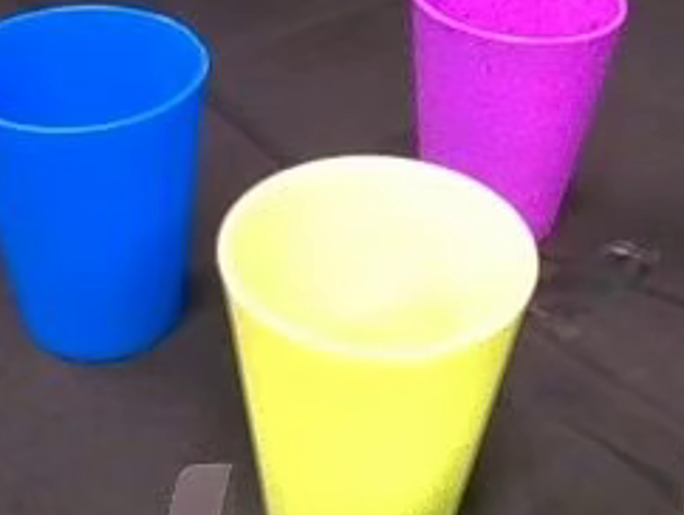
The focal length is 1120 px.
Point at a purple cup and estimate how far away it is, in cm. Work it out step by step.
Pixel: (518, 83)
Edges: (412, 51), (595, 112)
Span in the image = √((595 − 412)² + (112 − 51)²) = 193 px
Real span ≈ 5.7 cm
Depth = focal length × real span ÷ span in the image = 1120 × 5.7 ÷ 193 = 33.1 cm
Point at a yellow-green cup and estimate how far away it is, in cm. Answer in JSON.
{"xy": [371, 366], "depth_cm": 19.8}
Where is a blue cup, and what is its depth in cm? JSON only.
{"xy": [83, 176], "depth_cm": 26.0}
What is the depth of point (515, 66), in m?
0.307
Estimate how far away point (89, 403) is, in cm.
29.2
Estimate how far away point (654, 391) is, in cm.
31.0
